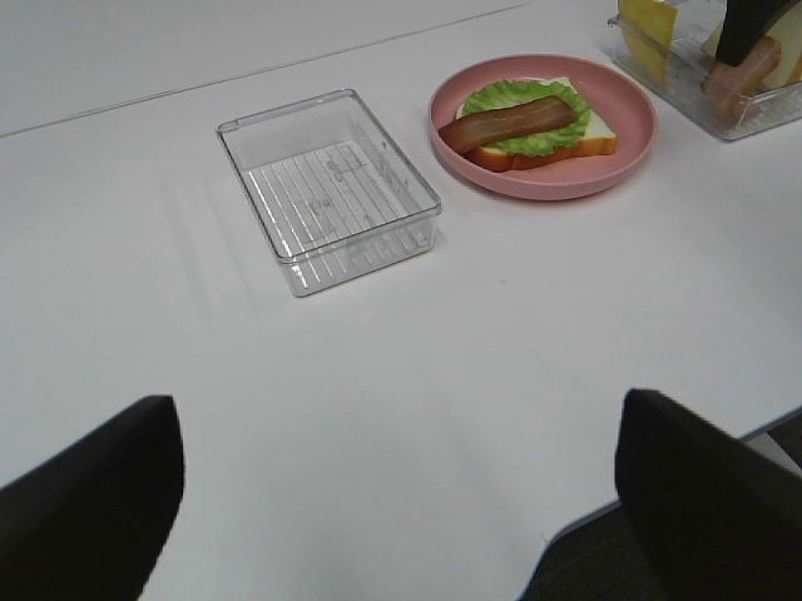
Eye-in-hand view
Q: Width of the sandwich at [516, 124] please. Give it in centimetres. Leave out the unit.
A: 15.1
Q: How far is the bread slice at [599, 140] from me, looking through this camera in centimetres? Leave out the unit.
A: 56.2
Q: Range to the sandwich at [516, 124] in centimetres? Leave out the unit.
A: 56.2
